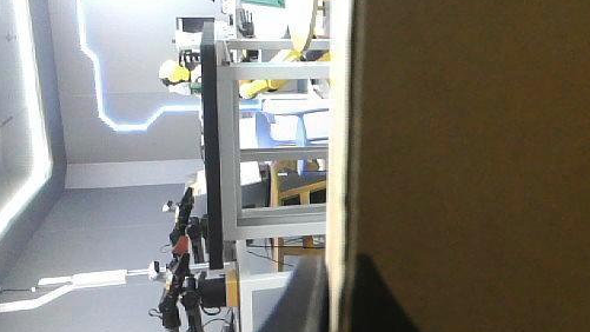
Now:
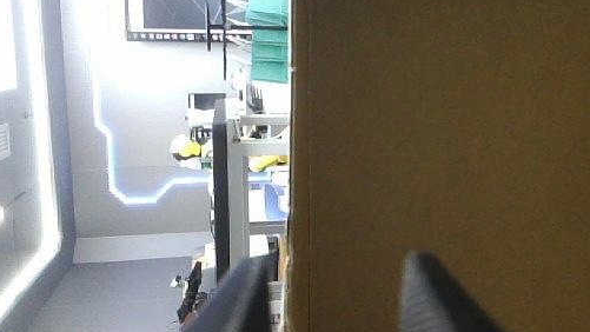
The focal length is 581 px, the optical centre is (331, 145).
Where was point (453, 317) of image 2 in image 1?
on the gripper
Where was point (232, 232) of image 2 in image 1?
[222, 158]
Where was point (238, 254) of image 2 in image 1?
[229, 181]
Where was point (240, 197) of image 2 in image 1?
[231, 122]
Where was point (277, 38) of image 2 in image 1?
out of view
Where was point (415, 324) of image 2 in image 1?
on the gripper
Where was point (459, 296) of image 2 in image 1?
on the gripper
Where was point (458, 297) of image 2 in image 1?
on the gripper
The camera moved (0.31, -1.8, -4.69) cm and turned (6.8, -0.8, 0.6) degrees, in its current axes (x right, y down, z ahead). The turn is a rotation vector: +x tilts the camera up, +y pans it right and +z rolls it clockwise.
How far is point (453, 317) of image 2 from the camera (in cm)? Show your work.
Match in image 1: it moves with the camera, so can't triangulate
Estimated depth: about 9.0 cm
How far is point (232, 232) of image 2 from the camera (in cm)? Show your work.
Match in image 1: (222, 158)
Lens distortion: small
Without the rotation = (222, 158) rotated by (-6.8, 0.8, -0.6) degrees = (230, 228)
Shift in y = 228 - 232 = -4 px, too small to triangulate
Estimated depth: about 198.8 cm
